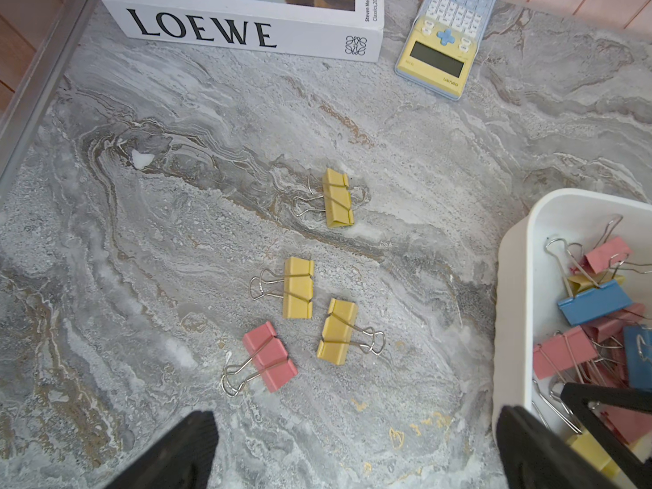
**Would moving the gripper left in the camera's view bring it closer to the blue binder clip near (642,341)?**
No.

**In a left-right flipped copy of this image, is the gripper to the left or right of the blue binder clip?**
Right.

